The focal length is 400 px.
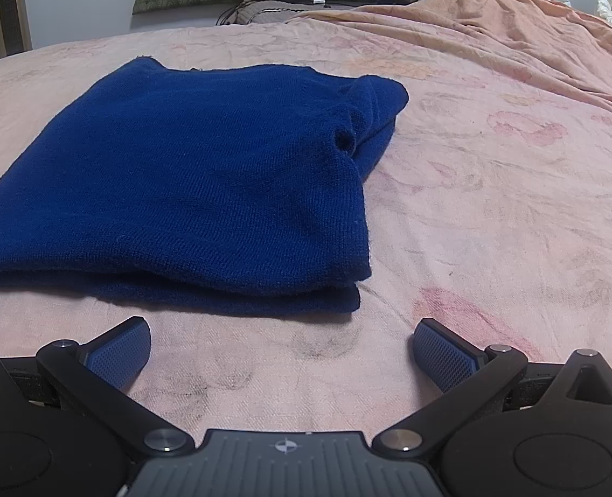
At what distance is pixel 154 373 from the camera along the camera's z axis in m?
0.130

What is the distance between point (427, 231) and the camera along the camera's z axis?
0.649ft

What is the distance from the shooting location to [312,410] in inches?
4.87

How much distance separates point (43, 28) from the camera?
114.5 cm

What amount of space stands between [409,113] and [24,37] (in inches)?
54.03

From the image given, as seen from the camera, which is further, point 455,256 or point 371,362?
point 455,256

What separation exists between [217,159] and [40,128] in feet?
0.787

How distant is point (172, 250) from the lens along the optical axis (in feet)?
0.485

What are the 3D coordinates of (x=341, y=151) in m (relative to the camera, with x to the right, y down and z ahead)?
(0.016, -0.043, 0.174)

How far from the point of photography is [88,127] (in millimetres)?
215

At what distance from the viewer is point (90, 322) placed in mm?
147

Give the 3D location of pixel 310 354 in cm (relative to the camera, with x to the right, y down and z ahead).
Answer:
(0.2, 3.8, 14.2)

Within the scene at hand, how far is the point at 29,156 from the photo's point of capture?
0.648 feet

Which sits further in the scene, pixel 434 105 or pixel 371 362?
pixel 434 105

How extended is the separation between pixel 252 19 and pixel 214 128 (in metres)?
1.024

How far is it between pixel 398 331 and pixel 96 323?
0.121 m

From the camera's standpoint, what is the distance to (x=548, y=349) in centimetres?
13.9

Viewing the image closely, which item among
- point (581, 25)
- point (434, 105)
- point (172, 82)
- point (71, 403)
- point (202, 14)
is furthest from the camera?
point (202, 14)

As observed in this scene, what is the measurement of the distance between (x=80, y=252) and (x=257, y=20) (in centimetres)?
109.2

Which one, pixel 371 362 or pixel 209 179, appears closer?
pixel 371 362

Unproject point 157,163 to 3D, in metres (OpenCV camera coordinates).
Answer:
(-0.077, -0.044, 0.195)

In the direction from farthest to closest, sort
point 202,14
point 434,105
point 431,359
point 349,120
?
point 202,14, point 434,105, point 349,120, point 431,359

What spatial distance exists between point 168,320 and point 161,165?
0.284ft
